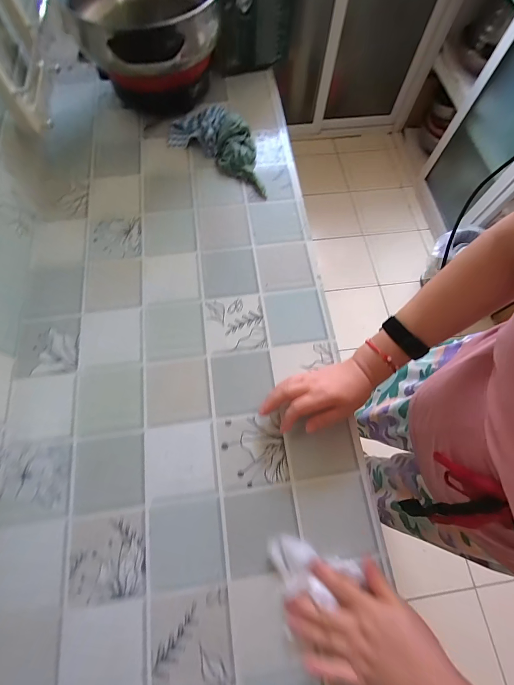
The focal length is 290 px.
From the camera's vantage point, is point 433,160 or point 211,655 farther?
point 433,160

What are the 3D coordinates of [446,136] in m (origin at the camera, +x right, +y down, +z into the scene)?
(0.940, -1.022, 1.463)

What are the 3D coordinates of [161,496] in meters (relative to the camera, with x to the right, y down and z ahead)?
(-0.128, 0.207, 0.397)

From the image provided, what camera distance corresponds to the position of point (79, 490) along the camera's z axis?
15.56 inches

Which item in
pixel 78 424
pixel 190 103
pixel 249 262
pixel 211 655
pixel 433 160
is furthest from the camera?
pixel 433 160

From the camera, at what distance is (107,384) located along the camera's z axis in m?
0.453

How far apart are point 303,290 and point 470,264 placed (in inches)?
9.75

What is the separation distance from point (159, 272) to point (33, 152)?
0.336 meters

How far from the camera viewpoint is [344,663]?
32.0 cm

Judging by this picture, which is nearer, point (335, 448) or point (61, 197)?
point (335, 448)

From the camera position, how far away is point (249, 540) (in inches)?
15.03

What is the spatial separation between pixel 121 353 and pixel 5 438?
0.632ft

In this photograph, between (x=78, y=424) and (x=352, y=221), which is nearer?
(x=78, y=424)

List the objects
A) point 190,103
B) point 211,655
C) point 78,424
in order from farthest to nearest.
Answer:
point 190,103
point 78,424
point 211,655

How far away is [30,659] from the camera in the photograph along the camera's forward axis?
1.135 feet

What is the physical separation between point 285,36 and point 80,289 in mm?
733

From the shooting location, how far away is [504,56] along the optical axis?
3.731ft

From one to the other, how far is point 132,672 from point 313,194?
1.875m

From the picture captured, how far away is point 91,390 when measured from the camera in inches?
17.62

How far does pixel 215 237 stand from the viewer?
0.550 meters

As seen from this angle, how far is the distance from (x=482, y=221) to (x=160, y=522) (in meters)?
1.569

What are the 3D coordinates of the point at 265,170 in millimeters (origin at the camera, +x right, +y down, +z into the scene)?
(18, -356, 609)

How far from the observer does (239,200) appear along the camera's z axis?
58.3cm
